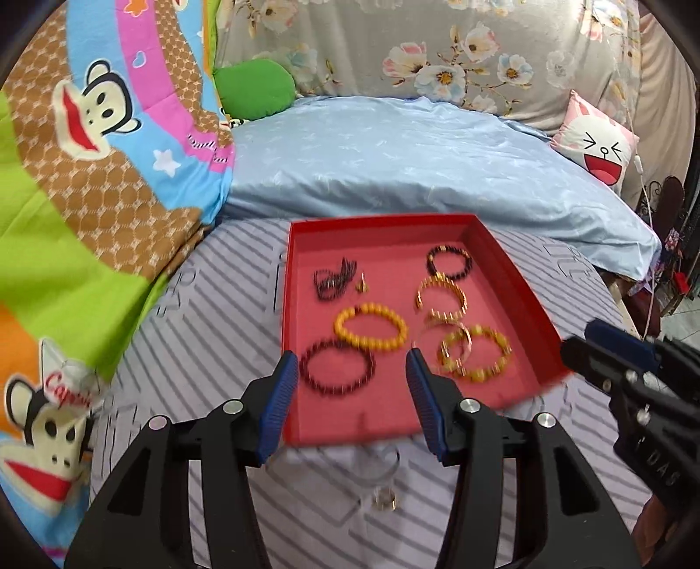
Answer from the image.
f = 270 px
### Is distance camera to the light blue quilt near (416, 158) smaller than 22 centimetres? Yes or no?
no

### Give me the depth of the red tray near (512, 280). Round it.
~26 centimetres

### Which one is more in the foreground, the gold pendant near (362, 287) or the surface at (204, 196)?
the gold pendant near (362, 287)

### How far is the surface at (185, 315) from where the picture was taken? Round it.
~27 centimetres

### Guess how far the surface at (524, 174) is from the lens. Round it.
~50 centimetres

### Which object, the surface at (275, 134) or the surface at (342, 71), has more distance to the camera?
the surface at (342, 71)

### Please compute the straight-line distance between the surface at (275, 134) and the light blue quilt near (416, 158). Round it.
~38 centimetres

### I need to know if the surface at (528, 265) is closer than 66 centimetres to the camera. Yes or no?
yes

